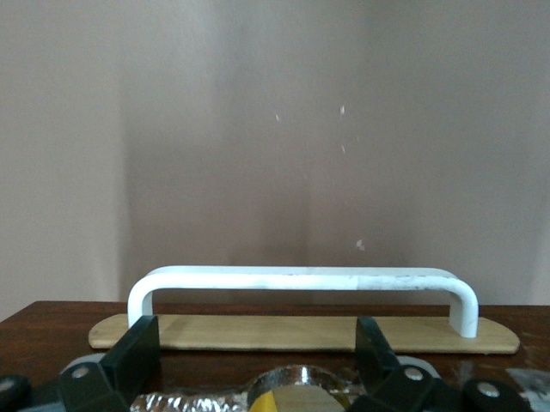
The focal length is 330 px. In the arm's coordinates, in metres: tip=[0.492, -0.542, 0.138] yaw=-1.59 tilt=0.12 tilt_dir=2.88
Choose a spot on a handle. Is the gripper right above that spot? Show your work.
Handle: pixel (278, 278)
Where the gripper would land: (271, 244)
Gap right in the image ≈ 0.011 m
Gap up in the image ≈ 0.023 m (measured parallel to the ground, though from here the point appears below the landing spot)
Image right, in the arm's axes = (cos(yaw), sin(yaw)) = (cos(-1.59), sin(-1.59)) = (-0.019, -1.000)
Image up, in the arm's axes = (-sin(yaw), cos(yaw)) = (1.000, -0.019)
Move = gap right × image right + gap up × image up = 0.011 × (-0.019, -1.000) + 0.023 × (1.000, -0.019) = (0.023, -0.011) m
Goal = tip + move = (0.492, -0.542) + (0.023, -0.011) = (0.515, -0.553) m
Distance to move = √(0.023² + (-0.011)²) = 0.025 m
Lined up (within 0.02 m)? 0.025 ≥ 0.02, so no
